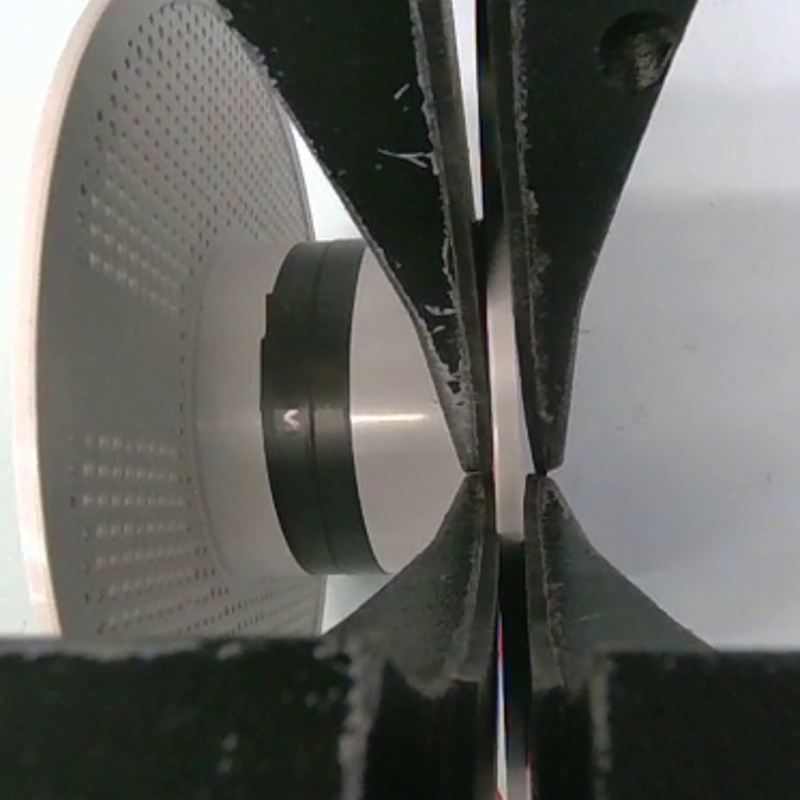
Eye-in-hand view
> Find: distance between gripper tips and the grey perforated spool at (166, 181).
8.6 cm
